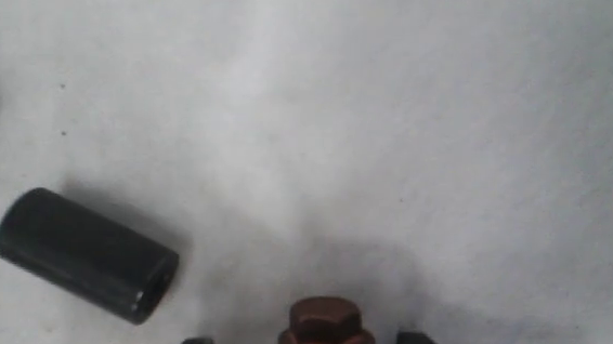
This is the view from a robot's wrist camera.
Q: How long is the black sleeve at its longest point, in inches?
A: 1.4 in
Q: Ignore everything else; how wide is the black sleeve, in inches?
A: 0.7 in
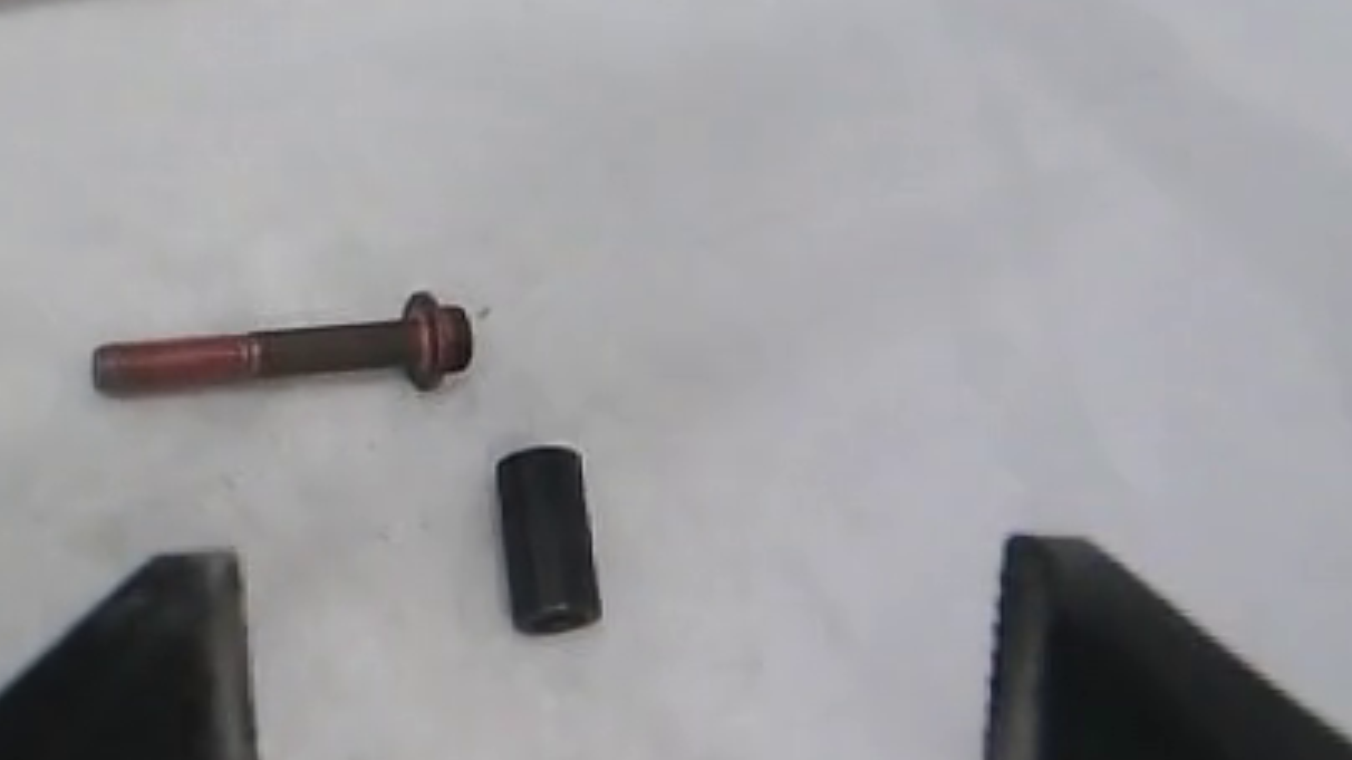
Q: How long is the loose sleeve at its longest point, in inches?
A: 1.4 in
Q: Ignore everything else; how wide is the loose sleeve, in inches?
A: 0.7 in
